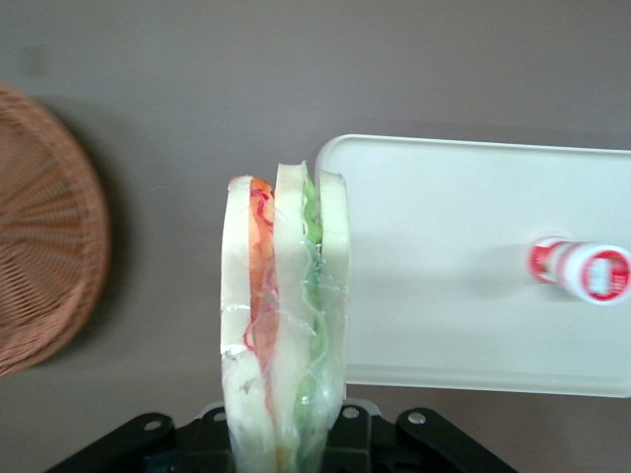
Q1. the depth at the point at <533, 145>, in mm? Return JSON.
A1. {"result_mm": 392}

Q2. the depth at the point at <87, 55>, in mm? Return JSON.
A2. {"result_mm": 387}

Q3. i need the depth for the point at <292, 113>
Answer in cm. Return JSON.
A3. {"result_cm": 39.2}

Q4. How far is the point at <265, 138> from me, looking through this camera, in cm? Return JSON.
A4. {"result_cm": 39.5}

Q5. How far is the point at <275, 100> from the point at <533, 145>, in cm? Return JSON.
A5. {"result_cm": 27.0}

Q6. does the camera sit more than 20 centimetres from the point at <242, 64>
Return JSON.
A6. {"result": true}

